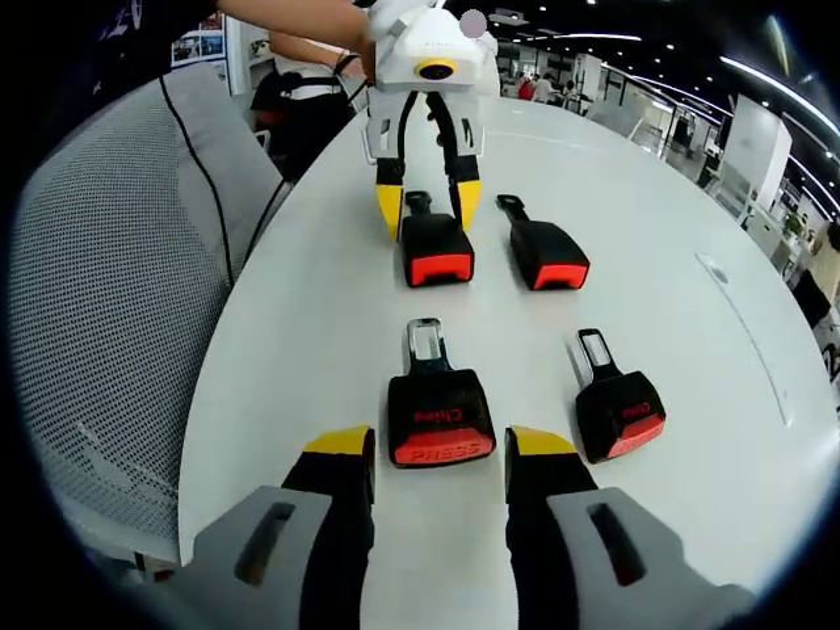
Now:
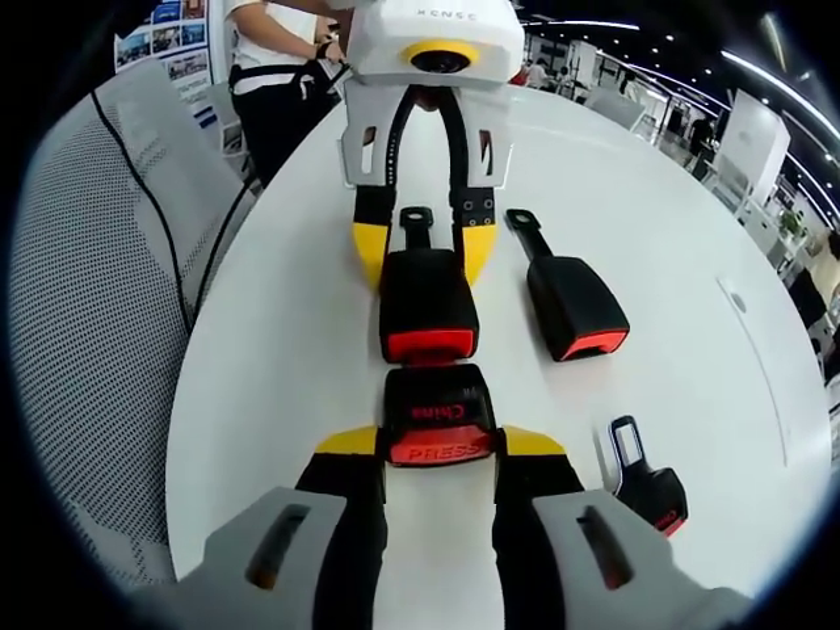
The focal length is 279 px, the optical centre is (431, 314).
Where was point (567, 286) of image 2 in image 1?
[538, 235]
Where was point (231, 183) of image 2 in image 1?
[273, 174]
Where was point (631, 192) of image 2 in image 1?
[616, 184]
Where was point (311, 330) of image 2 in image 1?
[341, 270]
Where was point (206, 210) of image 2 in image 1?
[249, 193]
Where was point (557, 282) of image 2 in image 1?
[529, 233]
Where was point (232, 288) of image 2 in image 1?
[274, 248]
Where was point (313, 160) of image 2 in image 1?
[335, 162]
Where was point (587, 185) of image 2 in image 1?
[572, 179]
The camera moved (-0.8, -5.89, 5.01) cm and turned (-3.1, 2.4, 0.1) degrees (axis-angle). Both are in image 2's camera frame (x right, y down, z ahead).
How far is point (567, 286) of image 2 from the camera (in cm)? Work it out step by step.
Match in image 1: (538, 235)
Lens distortion: too large to triangulate
Estimated depth: about 16.3 cm
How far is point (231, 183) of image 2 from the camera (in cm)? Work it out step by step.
Match in image 1: (273, 174)
Lens distortion: too large to triangulate
Estimated depth: about 23.9 cm
